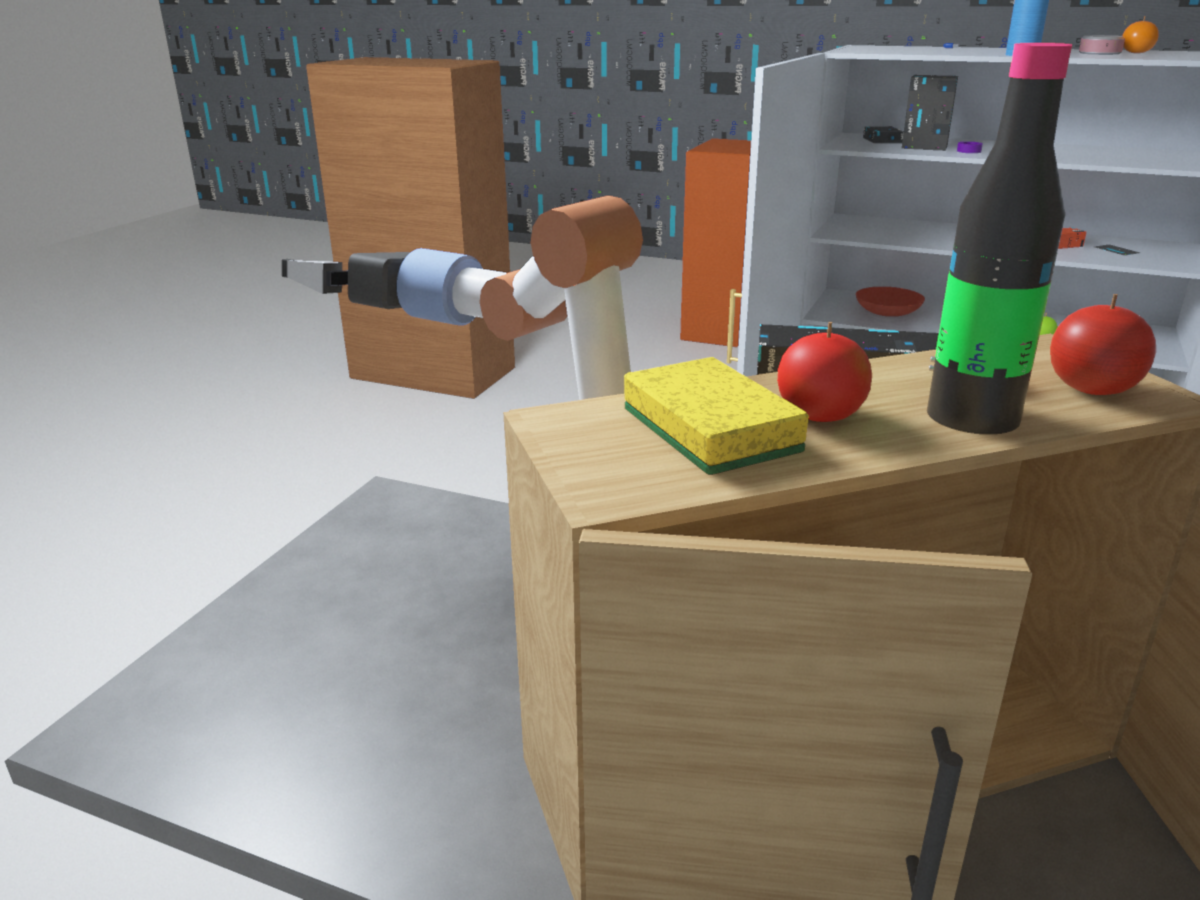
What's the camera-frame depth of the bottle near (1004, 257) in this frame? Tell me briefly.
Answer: Somewhere near 55.5 cm.
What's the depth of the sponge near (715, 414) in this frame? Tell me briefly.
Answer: Somewhere near 57.3 cm.
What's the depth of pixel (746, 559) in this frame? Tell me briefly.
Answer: Somewhere near 48.4 cm.
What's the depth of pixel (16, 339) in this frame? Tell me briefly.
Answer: Somewhere near 357.6 cm.
